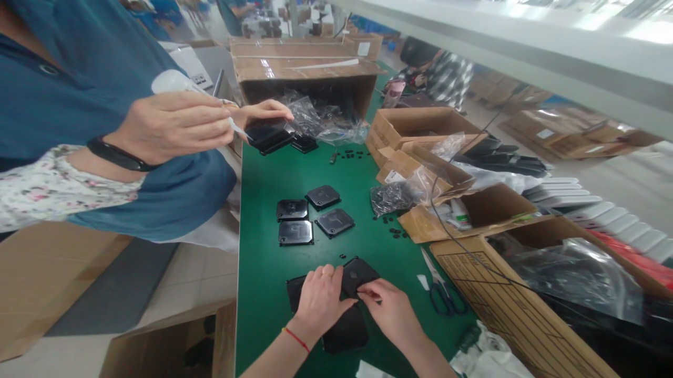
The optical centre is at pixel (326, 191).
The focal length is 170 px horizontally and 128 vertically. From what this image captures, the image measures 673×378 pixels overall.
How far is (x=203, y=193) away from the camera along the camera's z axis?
445mm

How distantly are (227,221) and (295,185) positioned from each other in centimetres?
33.8

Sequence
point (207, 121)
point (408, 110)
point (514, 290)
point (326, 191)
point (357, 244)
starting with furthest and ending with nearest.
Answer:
point (408, 110) > point (326, 191) > point (357, 244) > point (514, 290) > point (207, 121)

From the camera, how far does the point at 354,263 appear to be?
41.7 cm

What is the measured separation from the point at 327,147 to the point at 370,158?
0.194 m

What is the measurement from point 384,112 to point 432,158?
0.316 m

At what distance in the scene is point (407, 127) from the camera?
0.705 meters

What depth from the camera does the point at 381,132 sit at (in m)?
0.599

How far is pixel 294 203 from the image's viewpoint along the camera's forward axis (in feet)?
1.663

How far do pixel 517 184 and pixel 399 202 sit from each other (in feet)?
1.080

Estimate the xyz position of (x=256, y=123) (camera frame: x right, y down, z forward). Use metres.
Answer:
(-0.133, -0.172, 0.319)

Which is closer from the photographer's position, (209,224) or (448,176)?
(448,176)

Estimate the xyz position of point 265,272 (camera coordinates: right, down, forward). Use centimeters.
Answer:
(-14.6, 26.0, 40.5)

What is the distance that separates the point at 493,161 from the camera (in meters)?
0.651

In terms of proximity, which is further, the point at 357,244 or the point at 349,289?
the point at 357,244

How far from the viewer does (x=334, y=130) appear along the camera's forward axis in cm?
69.5

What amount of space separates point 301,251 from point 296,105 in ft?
2.430

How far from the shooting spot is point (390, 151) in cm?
51.2

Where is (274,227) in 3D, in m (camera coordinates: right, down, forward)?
(-0.153, 0.142, 0.493)

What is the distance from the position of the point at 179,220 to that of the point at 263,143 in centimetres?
37.7

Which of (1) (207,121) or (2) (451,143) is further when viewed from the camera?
(2) (451,143)

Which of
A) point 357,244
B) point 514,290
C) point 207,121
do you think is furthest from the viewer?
point 357,244

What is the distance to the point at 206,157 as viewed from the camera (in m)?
0.426
